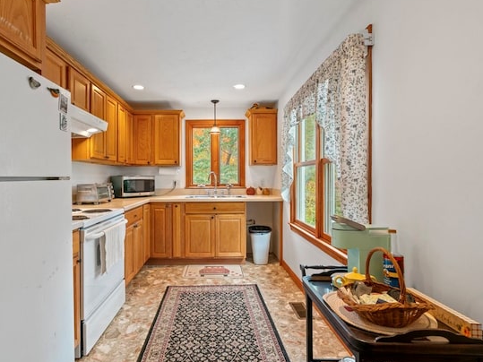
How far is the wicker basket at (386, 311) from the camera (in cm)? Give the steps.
Endpoints: (368, 252), (416, 320)
True size ≈ 27.0 cm
Size in the image = √((416 − 368)² + (320 − 252)²) = 83 px
Focal length ≈ 260 px
Distance from the camera = focal length × true size ÷ size in the image = 260 × 27.0 ÷ 83 = 84.6 cm
